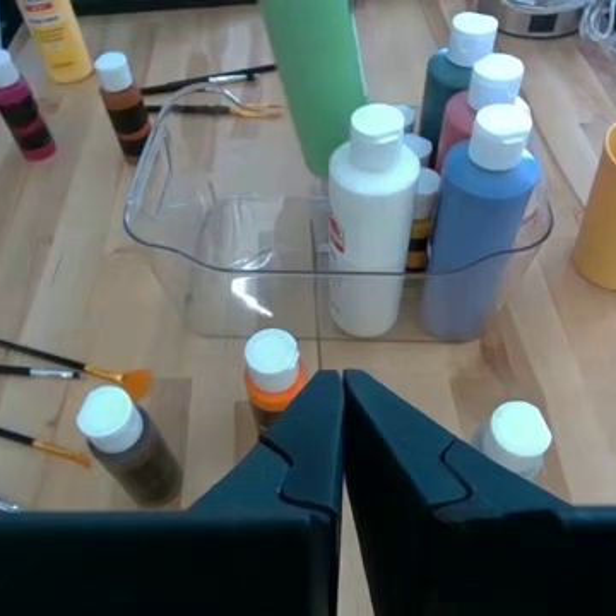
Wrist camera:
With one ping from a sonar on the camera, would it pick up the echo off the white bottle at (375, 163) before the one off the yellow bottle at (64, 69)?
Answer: yes
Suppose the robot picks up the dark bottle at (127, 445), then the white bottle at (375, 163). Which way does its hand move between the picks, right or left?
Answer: right
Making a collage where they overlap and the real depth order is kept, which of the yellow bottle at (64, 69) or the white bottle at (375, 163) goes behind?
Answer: the yellow bottle
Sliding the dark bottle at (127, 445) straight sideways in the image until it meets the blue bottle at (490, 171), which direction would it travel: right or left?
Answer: right
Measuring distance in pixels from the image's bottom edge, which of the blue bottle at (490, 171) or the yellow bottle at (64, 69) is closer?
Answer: the blue bottle
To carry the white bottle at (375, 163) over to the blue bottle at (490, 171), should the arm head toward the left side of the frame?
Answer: no
